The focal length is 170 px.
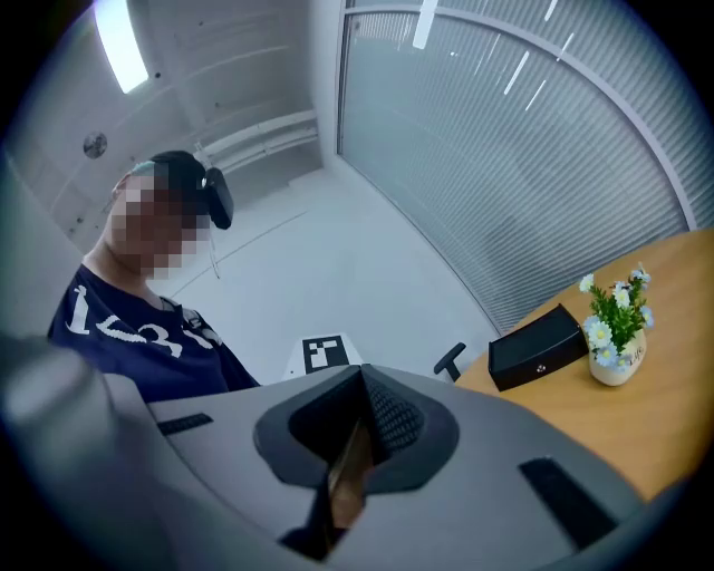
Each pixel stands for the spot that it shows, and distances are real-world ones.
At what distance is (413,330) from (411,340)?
6.8 cm

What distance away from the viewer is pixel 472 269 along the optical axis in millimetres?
868

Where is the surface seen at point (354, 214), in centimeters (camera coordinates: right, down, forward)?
(-5.6, -56.6, 134.9)

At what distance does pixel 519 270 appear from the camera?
617 mm

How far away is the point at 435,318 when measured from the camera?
1100mm

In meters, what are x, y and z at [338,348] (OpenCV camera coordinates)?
(-0.026, 0.077, 0.189)

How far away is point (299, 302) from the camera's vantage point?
43.30 inches

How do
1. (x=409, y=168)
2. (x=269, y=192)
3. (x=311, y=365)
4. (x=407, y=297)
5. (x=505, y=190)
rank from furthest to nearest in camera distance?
(x=269, y=192), (x=407, y=297), (x=409, y=168), (x=505, y=190), (x=311, y=365)

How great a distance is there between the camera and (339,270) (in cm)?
118.7

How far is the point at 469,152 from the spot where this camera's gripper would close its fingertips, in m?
0.85

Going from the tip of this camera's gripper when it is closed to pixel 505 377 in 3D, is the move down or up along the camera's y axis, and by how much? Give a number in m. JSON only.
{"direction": "down", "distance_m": 0.175}

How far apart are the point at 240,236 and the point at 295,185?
2.307 ft

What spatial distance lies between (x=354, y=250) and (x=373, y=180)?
540 mm

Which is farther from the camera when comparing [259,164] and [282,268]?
[259,164]

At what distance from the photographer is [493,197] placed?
1.822 ft

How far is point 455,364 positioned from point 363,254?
1.01 m

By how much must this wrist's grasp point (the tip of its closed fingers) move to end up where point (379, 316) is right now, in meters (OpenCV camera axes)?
(0.131, 0.167, 0.992)

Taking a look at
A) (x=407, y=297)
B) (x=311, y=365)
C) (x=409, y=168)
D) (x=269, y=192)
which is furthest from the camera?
(x=269, y=192)

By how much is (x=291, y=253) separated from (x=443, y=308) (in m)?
1.17

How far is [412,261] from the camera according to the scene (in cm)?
122.9

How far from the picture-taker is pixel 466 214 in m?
0.71

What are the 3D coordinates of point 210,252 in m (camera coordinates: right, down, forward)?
(-1.302, -0.261, 1.170)

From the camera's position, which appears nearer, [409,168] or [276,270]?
[409,168]

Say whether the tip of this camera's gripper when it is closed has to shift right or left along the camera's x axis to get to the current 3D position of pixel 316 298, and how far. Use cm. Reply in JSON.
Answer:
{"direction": "left", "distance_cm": 29.4}

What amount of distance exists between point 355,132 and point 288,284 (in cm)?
116.5

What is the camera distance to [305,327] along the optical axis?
1054 millimetres

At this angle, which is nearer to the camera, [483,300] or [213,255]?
[483,300]
